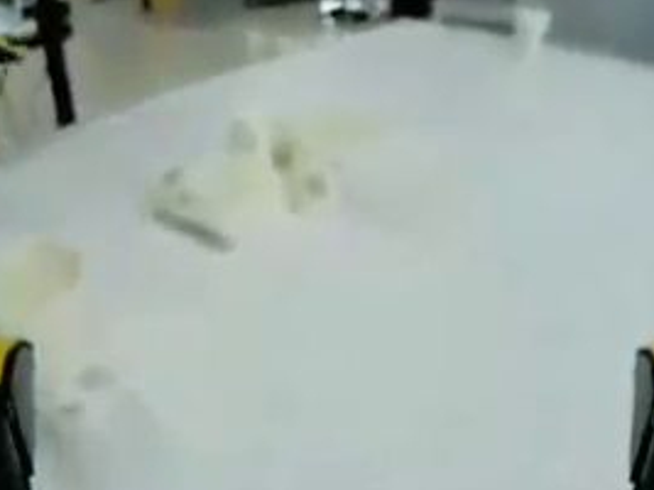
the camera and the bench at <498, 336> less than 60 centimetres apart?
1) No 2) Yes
2
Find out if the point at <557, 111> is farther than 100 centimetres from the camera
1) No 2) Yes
1
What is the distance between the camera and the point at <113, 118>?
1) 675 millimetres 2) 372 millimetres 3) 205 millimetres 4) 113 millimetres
1
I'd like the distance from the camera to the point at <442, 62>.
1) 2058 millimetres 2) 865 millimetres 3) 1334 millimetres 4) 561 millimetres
2
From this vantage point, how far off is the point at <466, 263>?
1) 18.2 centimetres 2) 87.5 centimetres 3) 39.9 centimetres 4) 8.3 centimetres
3
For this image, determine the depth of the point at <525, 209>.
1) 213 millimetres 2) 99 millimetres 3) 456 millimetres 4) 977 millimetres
3
